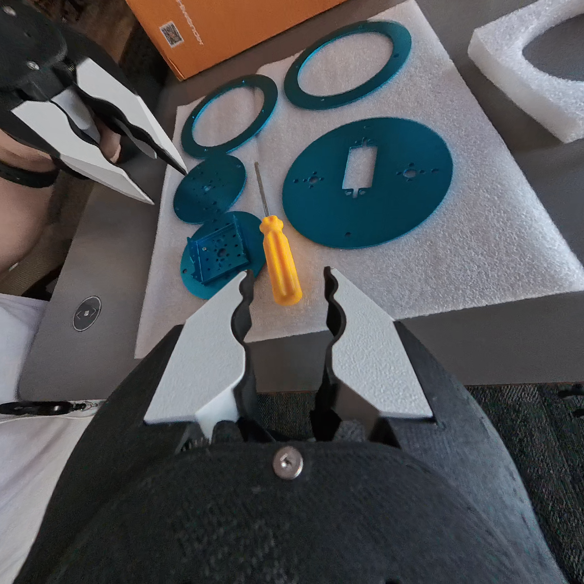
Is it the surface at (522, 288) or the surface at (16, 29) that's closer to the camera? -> The surface at (522, 288)
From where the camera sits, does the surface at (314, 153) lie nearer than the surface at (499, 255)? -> No
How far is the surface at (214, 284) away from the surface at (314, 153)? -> About 138 mm
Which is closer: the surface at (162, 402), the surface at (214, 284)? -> The surface at (162, 402)
